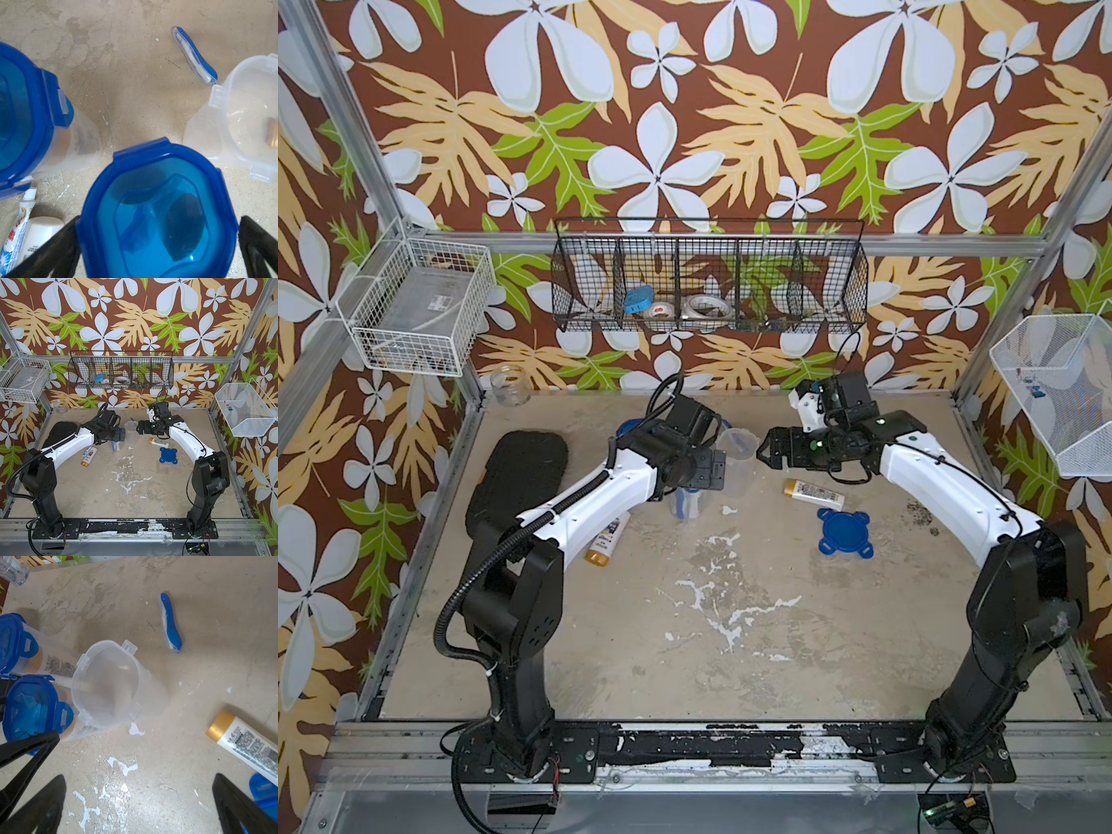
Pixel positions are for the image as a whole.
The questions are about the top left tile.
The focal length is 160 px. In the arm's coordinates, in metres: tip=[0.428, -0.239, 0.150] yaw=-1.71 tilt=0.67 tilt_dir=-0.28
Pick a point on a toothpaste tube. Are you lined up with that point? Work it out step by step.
Toothpaste tube: at (18, 226)
Where the gripper would land, going straight down: (162, 225)
Error right in the image ≈ -0.163 m
Error up in the image ≈ -0.032 m
Image right, in the arm's axes = (cos(yaw), sin(yaw)) = (cos(-1.71), sin(-1.71)) = (-0.139, -0.990)
Image up, in the arm's axes = (-sin(yaw), cos(yaw)) = (0.990, -0.139)
Move = error right × image right + error up × image up = -0.163 × (-0.139, -0.990) + (-0.032) × (0.990, -0.139) = (-0.009, 0.166) m
Target = tip + move = (0.428, -0.239) + (-0.009, 0.166) = (0.419, -0.073) m
Length of the move = √((-0.009)² + 0.166²) = 0.166 m
Lined up (within 0.02 m)? 0.166 ≥ 0.02, so no
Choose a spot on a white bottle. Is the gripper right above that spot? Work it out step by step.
White bottle: at (40, 233)
Where the gripper would land, going straight down: (162, 225)
Error right in the image ≈ -0.134 m
Error up in the image ≈ -0.038 m
Image right, in the arm's axes = (cos(yaw), sin(yaw)) = (cos(-1.71), sin(-1.71)) = (-0.139, -0.990)
Image up, in the arm's axes = (-sin(yaw), cos(yaw)) = (0.990, -0.139)
Move = error right × image right + error up × image up = -0.134 × (-0.139, -0.990) + (-0.038) × (0.990, -0.139) = (-0.019, 0.138) m
Target = tip + move = (0.428, -0.239) + (-0.019, 0.138) = (0.409, -0.101) m
Length of the move = √((-0.019)² + 0.138²) = 0.139 m
Lined up (within 0.02 m)? 0.139 ≥ 0.02, so no
